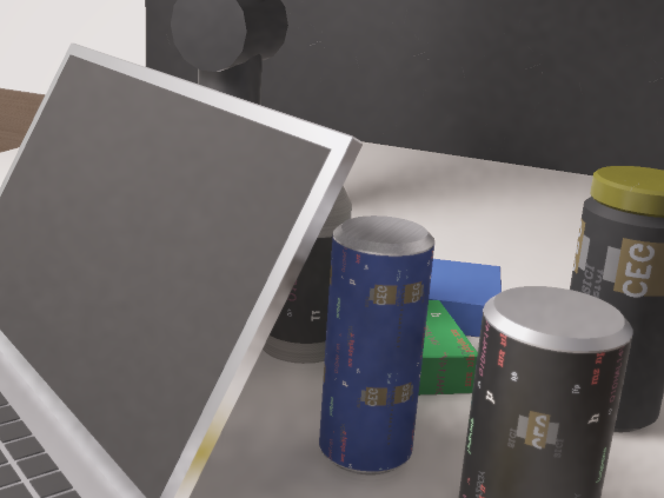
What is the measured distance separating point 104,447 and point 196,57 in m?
0.425

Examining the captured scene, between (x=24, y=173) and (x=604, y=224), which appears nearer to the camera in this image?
(x=604, y=224)

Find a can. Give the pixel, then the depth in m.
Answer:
(542,410), 0.377 m

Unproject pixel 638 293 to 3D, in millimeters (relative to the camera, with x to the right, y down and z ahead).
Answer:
(175, 25, 498)

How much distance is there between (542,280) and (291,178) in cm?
41.5

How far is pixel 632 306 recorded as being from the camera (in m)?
0.501

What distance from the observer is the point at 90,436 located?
46.0 centimetres

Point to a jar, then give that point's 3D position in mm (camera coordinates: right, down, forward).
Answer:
[639,271], at (174, 13, 494)

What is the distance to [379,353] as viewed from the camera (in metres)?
0.447

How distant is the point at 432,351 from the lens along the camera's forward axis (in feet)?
1.841

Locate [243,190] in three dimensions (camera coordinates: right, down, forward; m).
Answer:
(-0.045, -0.030, 0.439)

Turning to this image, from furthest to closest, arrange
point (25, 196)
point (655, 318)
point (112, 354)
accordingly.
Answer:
point (25, 196)
point (655, 318)
point (112, 354)

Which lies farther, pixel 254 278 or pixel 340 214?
pixel 340 214

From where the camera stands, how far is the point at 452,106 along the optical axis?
46.81 inches

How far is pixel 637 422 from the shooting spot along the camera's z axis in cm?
52.8

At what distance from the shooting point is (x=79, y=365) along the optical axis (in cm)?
48.9

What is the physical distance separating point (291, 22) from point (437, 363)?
0.799 metres

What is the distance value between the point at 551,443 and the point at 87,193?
32.3 centimetres

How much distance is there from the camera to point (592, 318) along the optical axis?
389mm
